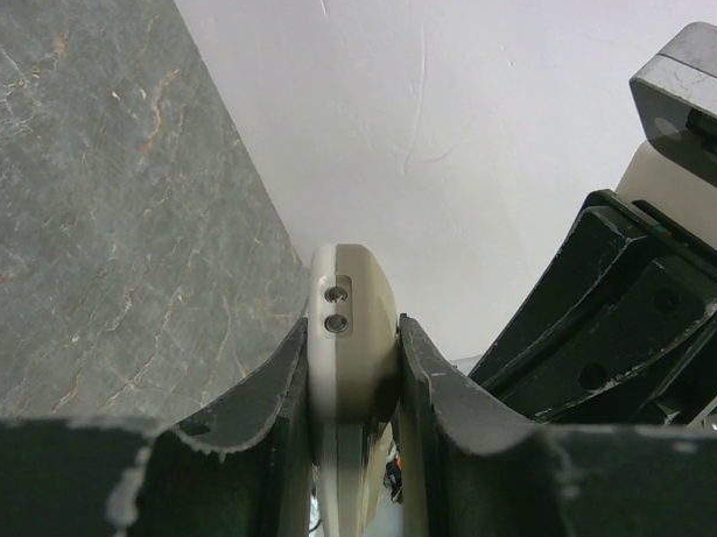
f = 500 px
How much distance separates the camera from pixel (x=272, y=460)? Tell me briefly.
About 68 millimeters from the camera.
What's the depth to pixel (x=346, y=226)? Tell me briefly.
It's about 771 millimeters away.
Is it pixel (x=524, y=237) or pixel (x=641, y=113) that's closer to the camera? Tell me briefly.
Pretty sure it's pixel (x=641, y=113).
